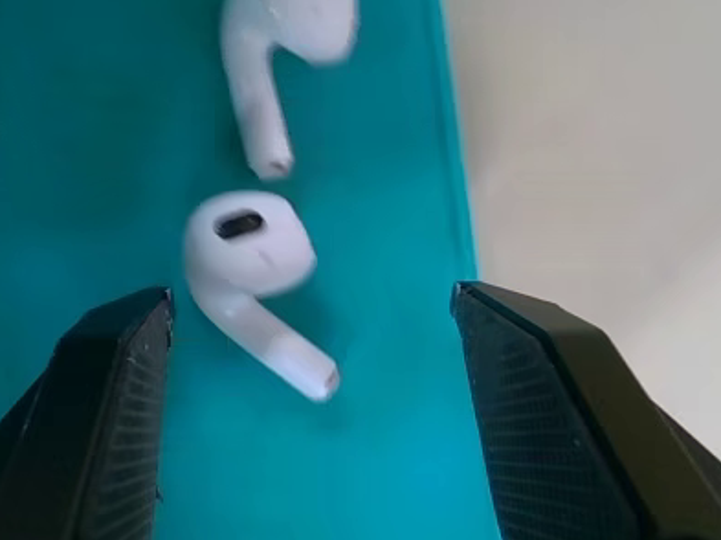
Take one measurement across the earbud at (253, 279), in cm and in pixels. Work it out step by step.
Physical size ≈ 2.8 cm
Edge pixels: (236, 193), (271, 368)
Size in pixels = √((271 − 236)² + (368 − 193)²) = 178 px
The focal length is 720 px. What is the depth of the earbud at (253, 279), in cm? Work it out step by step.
Distance from the camera = focal length × physical size / size in pixels = 720 × 2.8 / 178 = 11.3 cm
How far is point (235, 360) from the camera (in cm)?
12.3
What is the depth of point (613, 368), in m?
0.071
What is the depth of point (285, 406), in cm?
12.4
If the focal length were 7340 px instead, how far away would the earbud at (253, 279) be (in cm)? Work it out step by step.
Distance from the camera = focal length × physical size / size in pixels = 7340 × 2.8 / 178 = 115.5 cm
